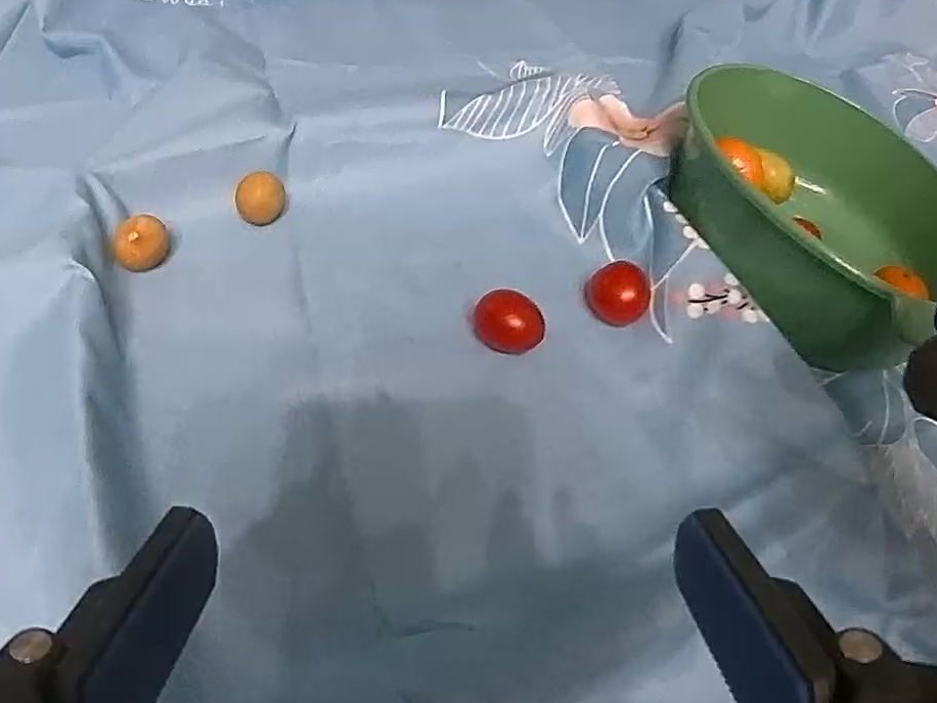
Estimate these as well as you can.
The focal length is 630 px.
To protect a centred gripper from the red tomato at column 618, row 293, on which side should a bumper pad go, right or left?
Right.
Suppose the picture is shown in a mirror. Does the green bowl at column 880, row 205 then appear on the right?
No.
